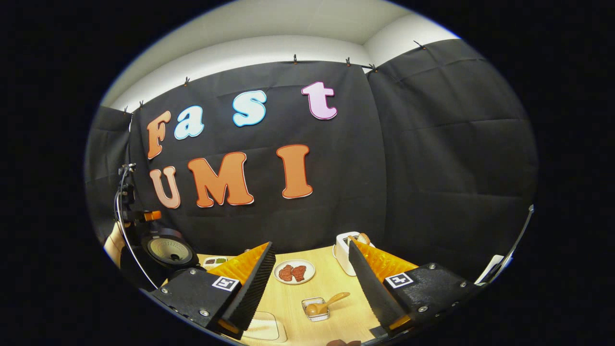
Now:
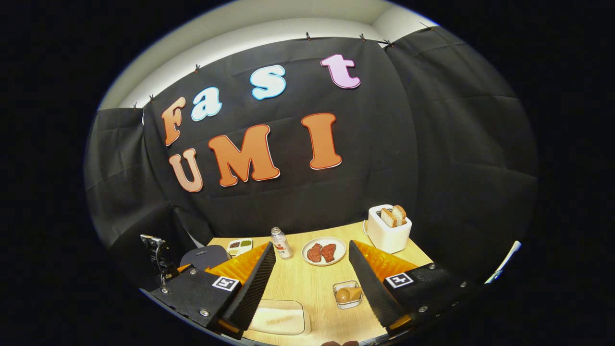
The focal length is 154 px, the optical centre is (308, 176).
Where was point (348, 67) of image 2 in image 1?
[327, 96]
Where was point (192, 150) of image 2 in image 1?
[172, 168]
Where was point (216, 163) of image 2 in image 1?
[194, 184]
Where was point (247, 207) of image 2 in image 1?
[222, 229]
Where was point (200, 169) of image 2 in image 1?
[178, 187]
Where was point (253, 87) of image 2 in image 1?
[235, 112]
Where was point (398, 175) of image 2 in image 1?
[366, 203]
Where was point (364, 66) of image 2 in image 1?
[343, 95]
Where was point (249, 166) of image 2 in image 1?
[224, 191]
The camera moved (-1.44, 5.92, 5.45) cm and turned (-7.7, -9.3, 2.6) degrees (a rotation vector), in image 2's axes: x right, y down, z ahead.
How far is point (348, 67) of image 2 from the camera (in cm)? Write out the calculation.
Same point in image 1: (327, 96)
Lens distortion: too large to triangulate
Depth by eye ≈ 63.1 cm
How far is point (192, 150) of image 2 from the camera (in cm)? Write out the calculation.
Same point in image 1: (172, 168)
Lens distortion: too large to triangulate
Depth by eye ≈ 70.7 cm
